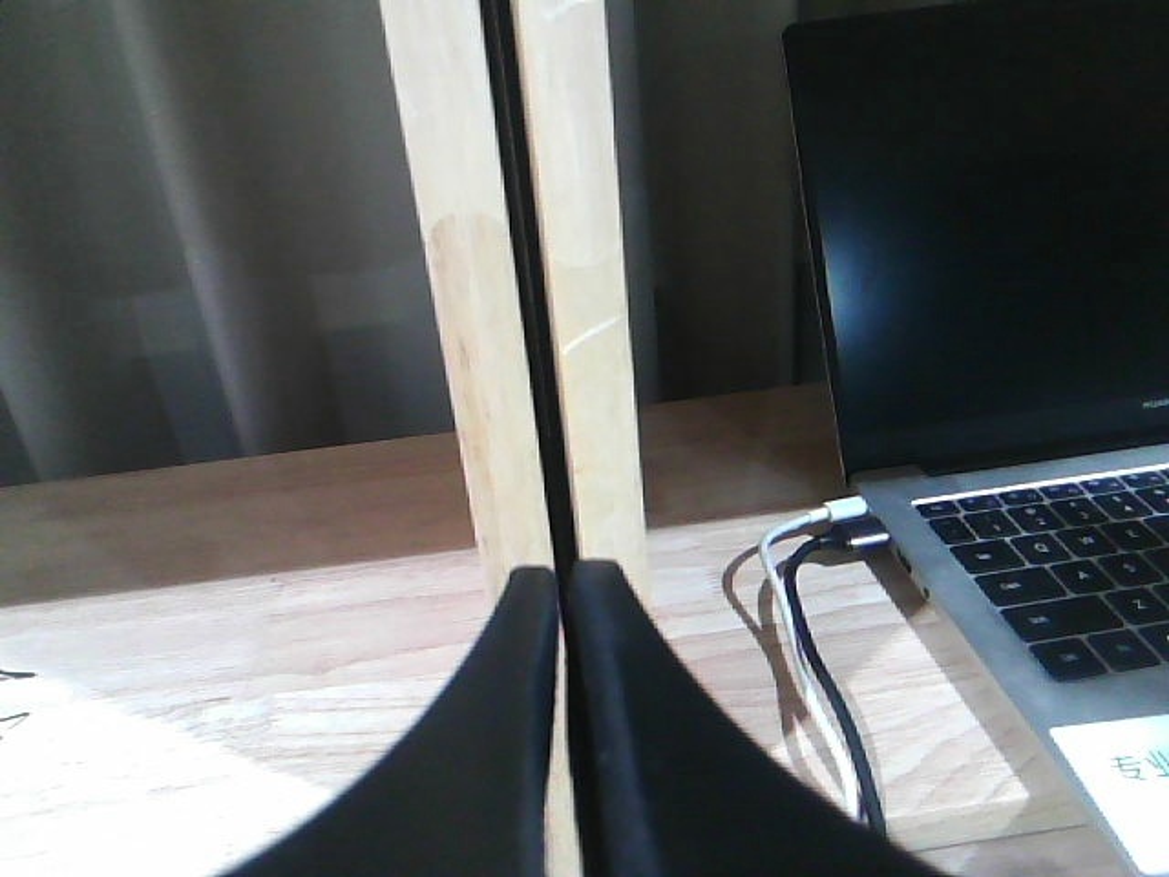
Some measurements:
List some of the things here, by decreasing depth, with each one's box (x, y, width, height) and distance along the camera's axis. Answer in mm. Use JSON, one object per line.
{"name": "gray laptop", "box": [784, 0, 385, 875], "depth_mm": 426}
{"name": "white cable", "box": [758, 497, 110, 323], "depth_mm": 400}
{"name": "black cable", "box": [782, 532, 106, 303], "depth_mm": 278}

